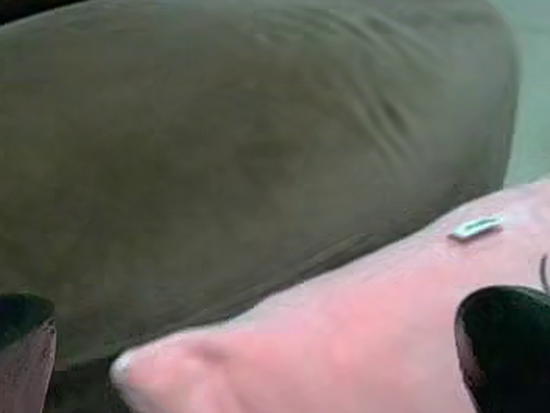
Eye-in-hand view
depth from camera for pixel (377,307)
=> 12.4 in.
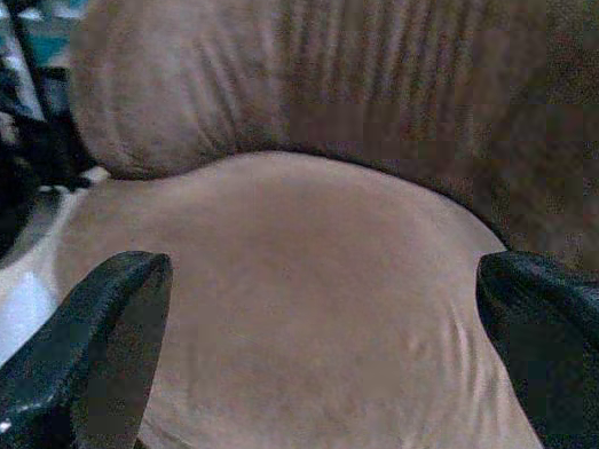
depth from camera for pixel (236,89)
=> 29.5 in.
